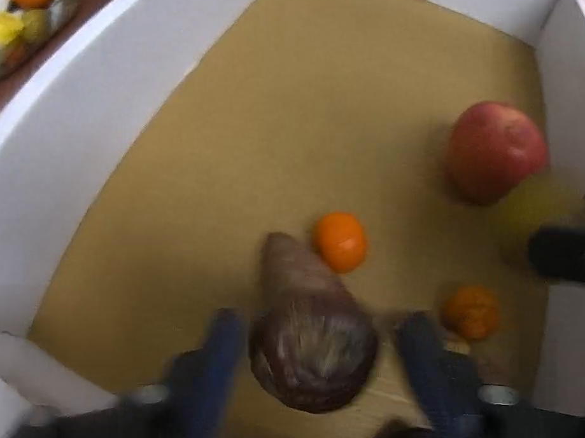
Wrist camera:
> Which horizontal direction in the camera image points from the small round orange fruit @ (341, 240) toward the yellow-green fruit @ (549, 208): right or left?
right
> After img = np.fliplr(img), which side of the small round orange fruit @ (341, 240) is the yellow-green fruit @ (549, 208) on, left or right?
left
